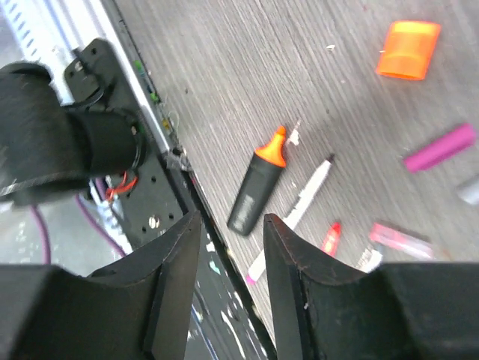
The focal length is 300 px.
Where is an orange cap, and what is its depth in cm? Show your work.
Location: (412, 40)
Edge pixels: (386, 42), (431, 56)
Apparent size = √((431 - 386)² + (56 - 42)²) = 47 px
Physical size ≈ 2.9 cm
Depth = focal length · physical size / apparent size = 300 · 2.9 / 47 = 18.5 cm
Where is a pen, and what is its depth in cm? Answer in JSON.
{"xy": [257, 269], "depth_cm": 26.1}
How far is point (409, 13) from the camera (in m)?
0.187
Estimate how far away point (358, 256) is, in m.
0.229
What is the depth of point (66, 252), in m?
0.378
